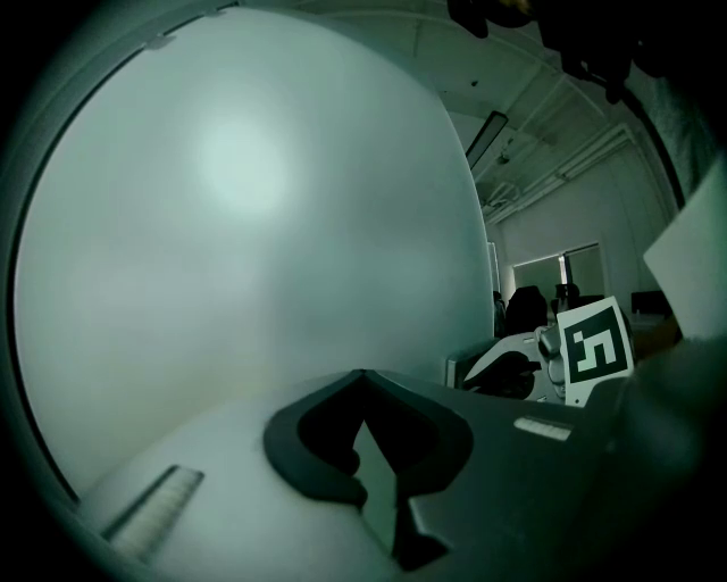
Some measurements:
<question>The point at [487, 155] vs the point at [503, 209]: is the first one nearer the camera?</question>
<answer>yes</answer>
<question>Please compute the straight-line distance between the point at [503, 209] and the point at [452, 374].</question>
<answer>Straight line: 3.80 metres.</answer>
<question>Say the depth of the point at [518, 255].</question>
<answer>Estimated at 2.61 metres.</answer>
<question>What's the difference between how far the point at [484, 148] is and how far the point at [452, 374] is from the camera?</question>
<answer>Roughly 1.17 metres farther from the camera.</answer>
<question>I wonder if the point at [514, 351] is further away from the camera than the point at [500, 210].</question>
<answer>no</answer>
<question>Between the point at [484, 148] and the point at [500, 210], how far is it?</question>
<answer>Roughly 1.77 metres.</answer>
